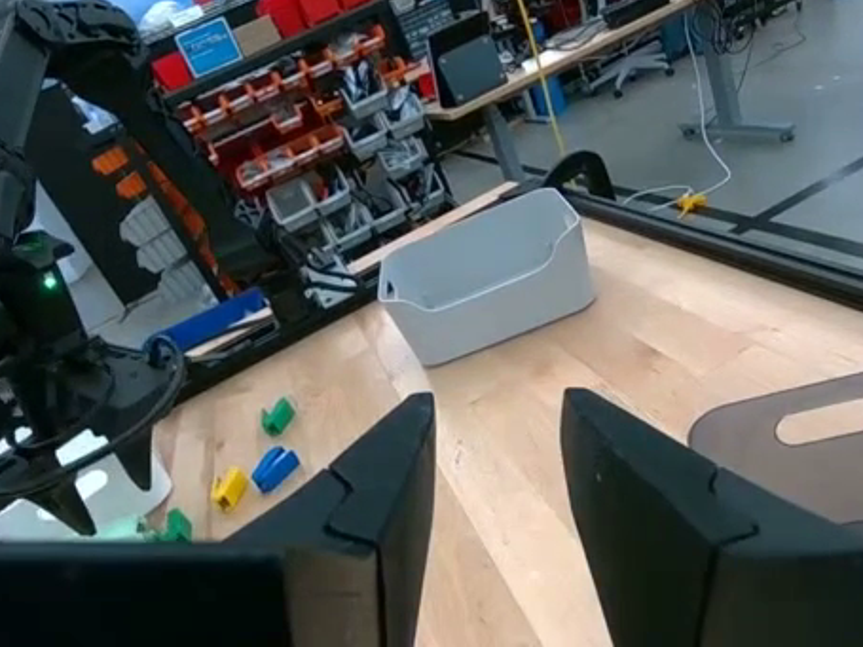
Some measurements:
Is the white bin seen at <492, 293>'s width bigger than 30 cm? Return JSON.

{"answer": false}

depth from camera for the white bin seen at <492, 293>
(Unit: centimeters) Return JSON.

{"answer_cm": 54.1}

